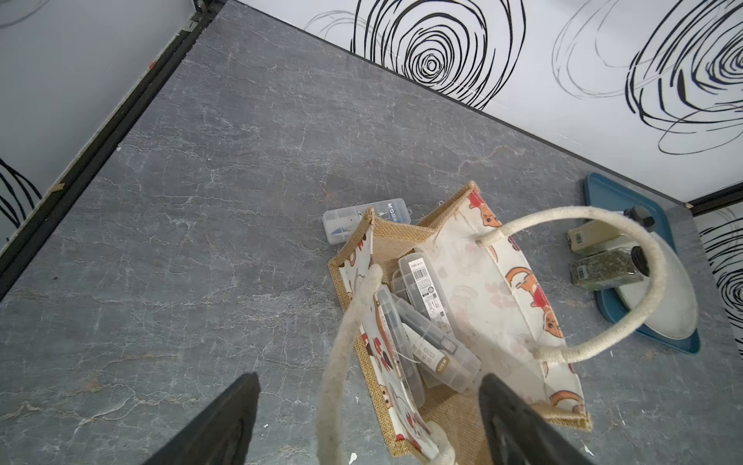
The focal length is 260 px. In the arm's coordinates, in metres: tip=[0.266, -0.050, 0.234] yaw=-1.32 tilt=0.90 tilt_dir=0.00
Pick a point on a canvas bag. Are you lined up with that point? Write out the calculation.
Canvas bag: pixel (504, 315)
Spot straight below the gripper: (311, 360)
Gap right in the image ≈ 0.187 m
Gap up in the image ≈ 0.041 m
Image right, in the arm's axes = (cos(yaw), sin(yaw)) = (cos(-1.32), sin(-1.32)) = (0.248, -0.969)
Image up, in the arm's axes = (-sin(yaw), cos(yaw)) = (0.969, 0.248)
Move = gap right × image right + gap up × image up = 0.187 × (0.248, -0.969) + 0.041 × (0.969, 0.248) = (0.086, -0.171) m
New position = tip + move = (0.266, -0.050) + (0.086, -0.171) = (0.352, -0.221) m
Length of the move = √(0.086² + (-0.171)²) = 0.191 m
Lined up (within 0.02 m)? 0.191 ≥ 0.02, so no
